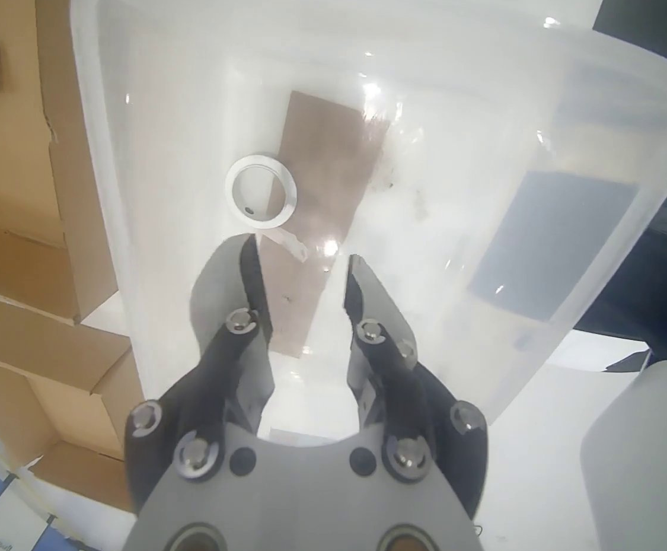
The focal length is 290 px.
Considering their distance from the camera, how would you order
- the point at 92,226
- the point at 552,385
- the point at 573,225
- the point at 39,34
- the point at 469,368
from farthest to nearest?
the point at 552,385
the point at 469,368
the point at 573,225
the point at 92,226
the point at 39,34

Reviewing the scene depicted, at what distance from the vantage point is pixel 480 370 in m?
0.268

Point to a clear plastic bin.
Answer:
(93, 147)

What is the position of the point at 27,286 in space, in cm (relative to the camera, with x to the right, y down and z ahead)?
(-23.2, 1.0, 18.4)

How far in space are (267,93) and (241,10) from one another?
0.147 ft

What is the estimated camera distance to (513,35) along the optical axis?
146 mm

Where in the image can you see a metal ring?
(261, 188)

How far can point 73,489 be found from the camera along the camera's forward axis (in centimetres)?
37.4

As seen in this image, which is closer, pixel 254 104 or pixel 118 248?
pixel 254 104

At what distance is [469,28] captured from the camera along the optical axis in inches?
5.72

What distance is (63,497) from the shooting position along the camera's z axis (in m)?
2.484

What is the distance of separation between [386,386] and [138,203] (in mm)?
225

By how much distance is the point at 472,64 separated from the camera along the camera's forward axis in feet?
0.505

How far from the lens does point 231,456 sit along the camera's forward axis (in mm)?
60

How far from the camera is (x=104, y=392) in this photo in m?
0.236

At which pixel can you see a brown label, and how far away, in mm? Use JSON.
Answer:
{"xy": [326, 147], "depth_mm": 177}

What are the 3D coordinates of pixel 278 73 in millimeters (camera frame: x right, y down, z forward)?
(-32, -119, 157)

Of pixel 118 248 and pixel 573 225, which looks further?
pixel 118 248

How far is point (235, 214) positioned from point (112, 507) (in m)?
0.497
